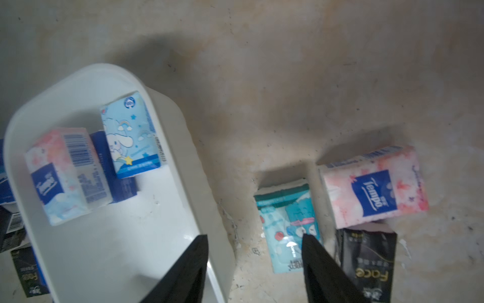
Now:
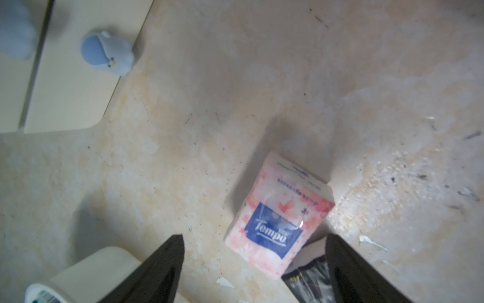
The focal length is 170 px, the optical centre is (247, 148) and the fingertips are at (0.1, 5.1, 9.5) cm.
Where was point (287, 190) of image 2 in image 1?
[413, 177]
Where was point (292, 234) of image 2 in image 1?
[387, 206]
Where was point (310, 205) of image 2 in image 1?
[418, 198]
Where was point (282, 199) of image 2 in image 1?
[404, 180]
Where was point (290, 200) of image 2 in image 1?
[409, 184]
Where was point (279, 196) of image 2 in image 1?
[405, 176]
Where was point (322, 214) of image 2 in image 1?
[417, 209]
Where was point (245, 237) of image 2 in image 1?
[350, 183]
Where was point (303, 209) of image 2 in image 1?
[411, 197]
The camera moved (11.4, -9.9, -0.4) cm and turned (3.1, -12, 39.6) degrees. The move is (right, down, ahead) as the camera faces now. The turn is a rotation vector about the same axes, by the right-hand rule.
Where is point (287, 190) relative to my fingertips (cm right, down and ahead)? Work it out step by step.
Match in image 1: (413, 177)
Lens distortion: small
Without the rotation = (413, 177) rotated by (-3.1, 12, -39.6) degrees = (473, 38)
Parallax in x = 473 - 287 = 186 px
Pixels from centre = 473 - 247 = 226 px
Depth = (focal length * move right - pixels from centre * move ahead) / parallax = (170 * 11.4 - 226 * (-0.4)) / 186 = (1938 - (-90.4)) / 186 = 2028.4 / 186 = 10.9 cm
Right of the camera: about 2.6 cm
Down from the camera: about 2.5 cm
From the fingertips = (right, down, depth) - fingertips = (2.6, 2.5, 10.9) - (0.1, 5.1, 9.5) = (2.5, -2.6, 1.4) cm
If I closed now, would that point be between the fingertips? no
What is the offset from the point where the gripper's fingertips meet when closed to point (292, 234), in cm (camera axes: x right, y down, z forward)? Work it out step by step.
Match in image 1: (387, 206)
Lens distortion: small
Without the rotation = (387, 206) rotated by (-3.1, 12, -39.6) degrees = (470, 88)
Parallax in x = 470 - 292 = 178 px
Pixels from centre = 470 - 247 = 223 px
Depth = (focal length * move right - pixels from centre * move ahead) / parallax = (170 * 11.4 - 223 * (-0.4)) / 178 = (1938 - (-89.2)) / 178 = 2027.2 / 178 = 11.4 cm
Right of the camera: about 3.0 cm
Down from the camera: about 5.4 cm
From the fingertips = (right, down, depth) - fingertips = (3.0, 5.4, 11.4) - (0.1, 5.1, 9.5) = (2.9, 0.3, 1.9) cm
If I closed now, would that point be between the fingertips? no
